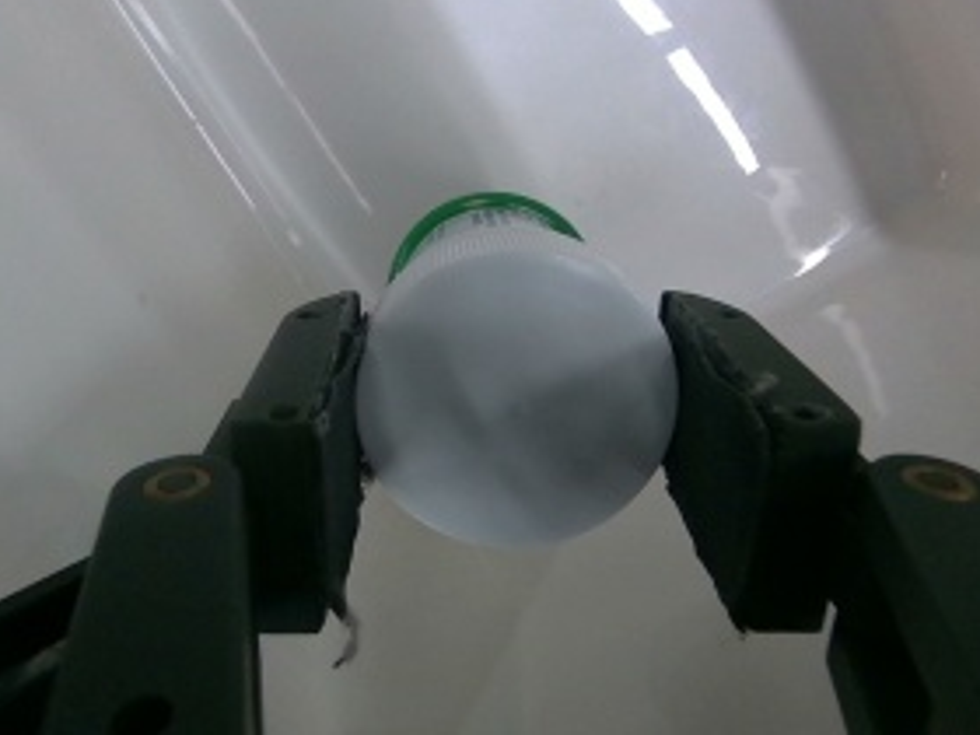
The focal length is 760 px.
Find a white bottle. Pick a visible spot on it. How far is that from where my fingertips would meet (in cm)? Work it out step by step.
Where the fingertips would meet: at (510, 358), depth ≈ 11.2 cm
White bottle: at (516, 397), depth ≈ 8.7 cm
Forward = object depth − fingertip depth = 8.7 − 11.2 = -2.5 cm
Right of the fingertips ≈ -0.1 cm
Down from the fingertips ≈ 0.3 cm
Distance = √(forward² + right² + down²) = √((-2.5)² + (-0.1)² + 0.3²) = 2.5 cm
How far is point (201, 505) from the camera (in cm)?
6.5
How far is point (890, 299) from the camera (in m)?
0.170
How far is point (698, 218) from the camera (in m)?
0.186
